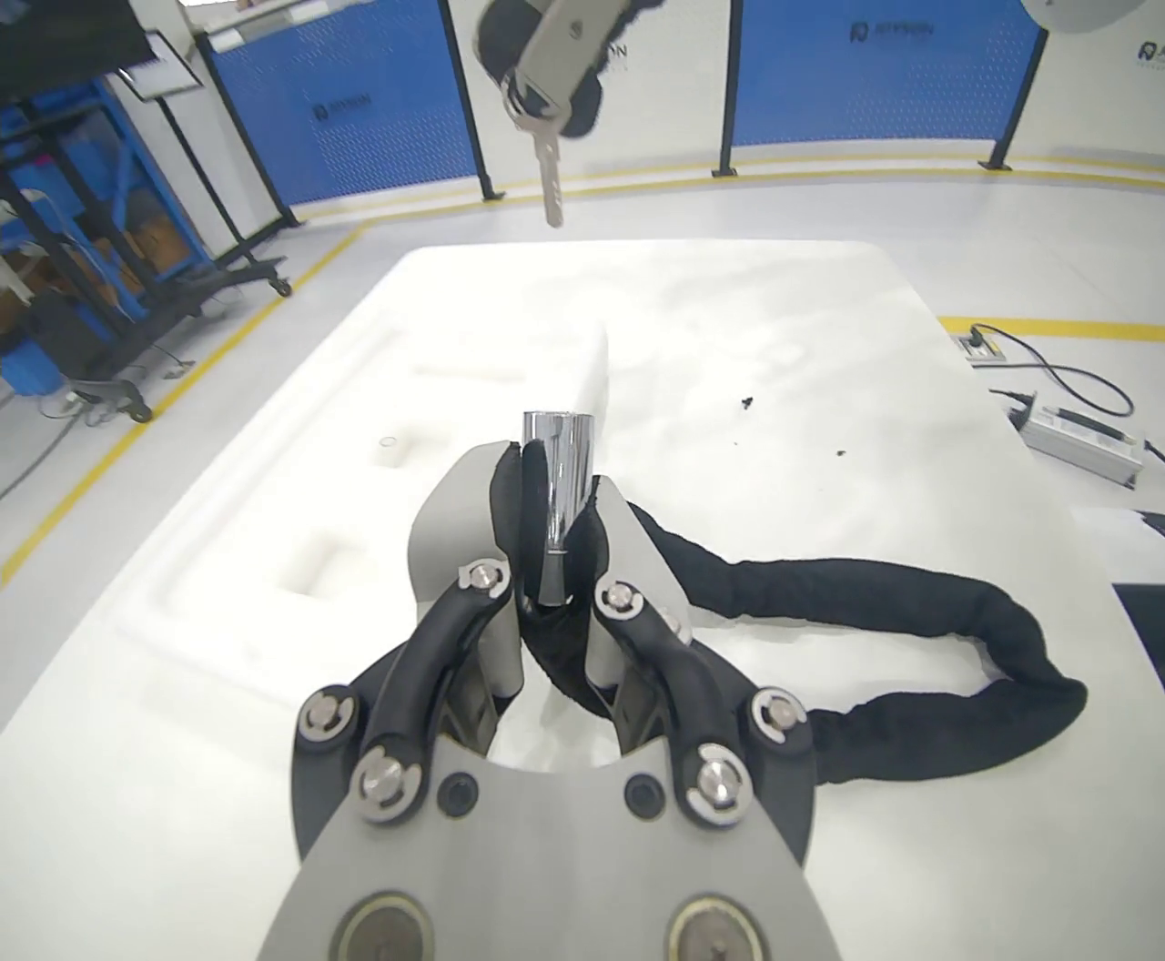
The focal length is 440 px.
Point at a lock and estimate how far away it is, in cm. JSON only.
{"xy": [557, 483], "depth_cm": 11.5}
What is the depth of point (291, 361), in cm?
171.3
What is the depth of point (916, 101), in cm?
201.5
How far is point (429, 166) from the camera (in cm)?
268.6
